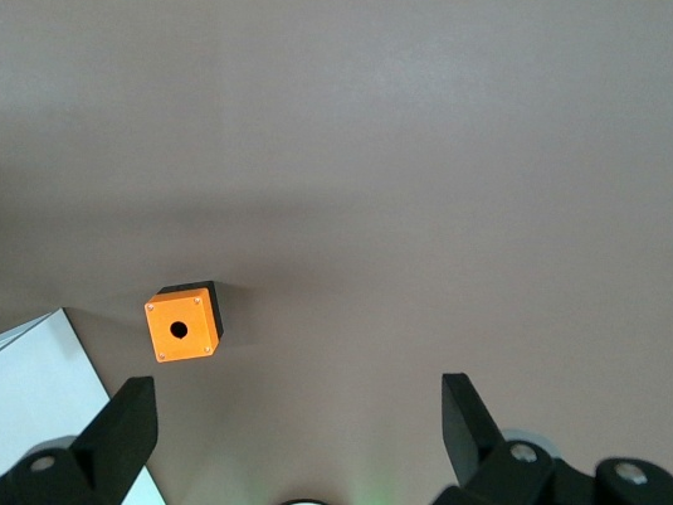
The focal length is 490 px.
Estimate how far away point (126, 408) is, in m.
0.128
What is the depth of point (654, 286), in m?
0.645
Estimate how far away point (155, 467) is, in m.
0.699
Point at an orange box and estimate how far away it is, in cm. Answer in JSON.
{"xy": [184, 319], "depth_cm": 59.4}
